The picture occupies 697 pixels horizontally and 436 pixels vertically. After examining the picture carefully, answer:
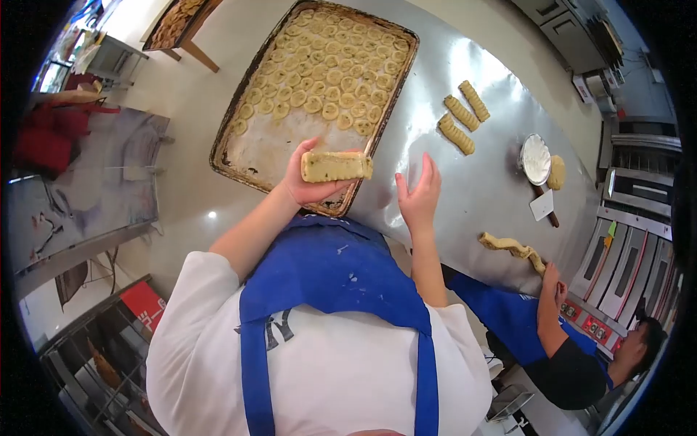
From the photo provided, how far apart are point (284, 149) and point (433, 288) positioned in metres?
0.487

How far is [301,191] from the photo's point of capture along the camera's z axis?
0.394 meters

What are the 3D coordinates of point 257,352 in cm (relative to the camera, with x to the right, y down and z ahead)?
(-8.0, 12.1, 15.8)

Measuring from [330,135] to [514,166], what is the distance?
66.8 cm

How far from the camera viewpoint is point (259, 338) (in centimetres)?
17.0

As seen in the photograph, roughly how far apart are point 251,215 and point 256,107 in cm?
34.6

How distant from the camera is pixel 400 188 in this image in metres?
0.433

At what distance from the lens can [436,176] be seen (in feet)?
1.405

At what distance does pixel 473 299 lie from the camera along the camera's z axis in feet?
2.248

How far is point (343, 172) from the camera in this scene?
0.396m

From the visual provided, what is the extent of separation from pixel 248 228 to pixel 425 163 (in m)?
0.354

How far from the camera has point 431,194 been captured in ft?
1.363

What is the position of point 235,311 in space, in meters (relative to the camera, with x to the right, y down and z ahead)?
(-0.123, 0.104, 0.203)

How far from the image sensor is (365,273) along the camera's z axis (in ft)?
0.901

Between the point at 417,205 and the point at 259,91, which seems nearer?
the point at 417,205

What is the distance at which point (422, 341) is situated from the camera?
8.27 inches

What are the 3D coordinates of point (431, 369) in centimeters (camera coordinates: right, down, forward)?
(8.8, 16.3, 18.2)

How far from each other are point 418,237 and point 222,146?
21.34 inches

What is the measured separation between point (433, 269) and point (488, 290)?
448 millimetres
